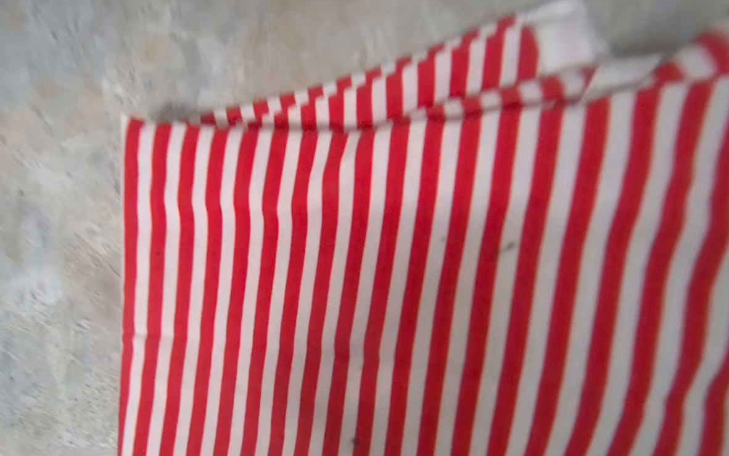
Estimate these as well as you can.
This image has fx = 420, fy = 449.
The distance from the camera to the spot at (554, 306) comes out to thirteen centimetres.
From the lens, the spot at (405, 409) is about thirteen centimetres away.
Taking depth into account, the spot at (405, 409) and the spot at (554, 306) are five centimetres apart.
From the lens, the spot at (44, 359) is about fourteen centimetres away.
